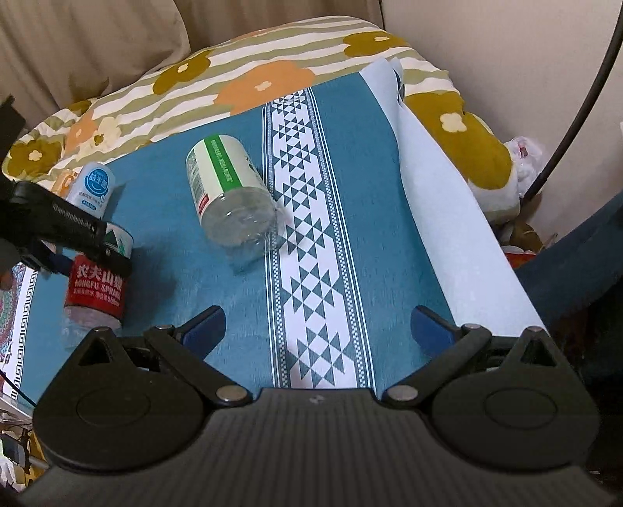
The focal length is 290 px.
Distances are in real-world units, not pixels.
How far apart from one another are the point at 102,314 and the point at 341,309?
195mm

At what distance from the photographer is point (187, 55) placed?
0.971 m

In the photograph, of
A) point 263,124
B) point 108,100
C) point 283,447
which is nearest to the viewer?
point 283,447

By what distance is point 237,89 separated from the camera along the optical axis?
2.406 ft

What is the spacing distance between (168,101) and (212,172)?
0.827 meters

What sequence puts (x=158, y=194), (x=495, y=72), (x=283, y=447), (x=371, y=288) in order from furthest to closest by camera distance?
(x=495, y=72)
(x=158, y=194)
(x=371, y=288)
(x=283, y=447)

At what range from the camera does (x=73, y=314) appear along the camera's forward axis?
17.1cm

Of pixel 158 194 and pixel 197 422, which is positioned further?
pixel 158 194

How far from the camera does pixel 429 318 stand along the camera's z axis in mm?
112

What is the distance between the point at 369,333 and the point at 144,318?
7.65 inches

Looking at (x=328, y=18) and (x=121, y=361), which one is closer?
(x=121, y=361)

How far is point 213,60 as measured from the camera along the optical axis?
0.857 meters

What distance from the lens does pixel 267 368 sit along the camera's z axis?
187mm

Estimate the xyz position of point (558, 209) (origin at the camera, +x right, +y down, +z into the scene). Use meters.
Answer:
(0.571, -0.070, 0.503)

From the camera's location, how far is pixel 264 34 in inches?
35.85

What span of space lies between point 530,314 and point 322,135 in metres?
0.256

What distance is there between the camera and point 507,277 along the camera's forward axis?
0.136 m

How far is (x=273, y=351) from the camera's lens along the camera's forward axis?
193 mm

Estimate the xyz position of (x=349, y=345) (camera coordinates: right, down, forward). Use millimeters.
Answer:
(23, 72, 187)

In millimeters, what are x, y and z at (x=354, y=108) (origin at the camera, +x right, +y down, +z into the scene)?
(46, -153, 315)

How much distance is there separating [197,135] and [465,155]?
0.394m

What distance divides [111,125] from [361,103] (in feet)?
3.367

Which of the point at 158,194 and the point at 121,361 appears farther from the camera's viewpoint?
the point at 158,194
